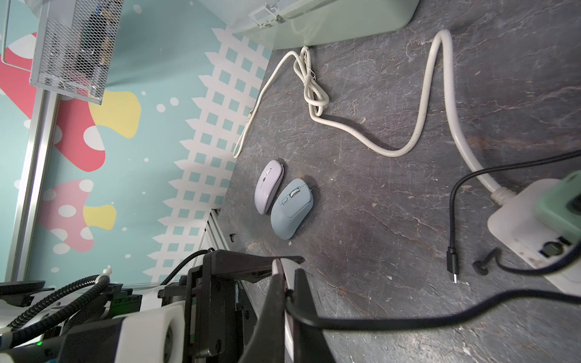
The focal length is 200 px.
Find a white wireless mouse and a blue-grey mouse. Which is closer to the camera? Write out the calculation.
White wireless mouse: pixel (271, 177), depth ≈ 41.1 cm
Blue-grey mouse: pixel (293, 204), depth ≈ 32.9 cm
Comparison: 32.9 < 41.1
Answer: blue-grey mouse
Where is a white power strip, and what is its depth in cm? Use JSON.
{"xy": [513, 223], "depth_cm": 14.0}
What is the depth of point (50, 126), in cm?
43.4
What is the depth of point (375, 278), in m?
0.234
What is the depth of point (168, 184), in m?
0.611
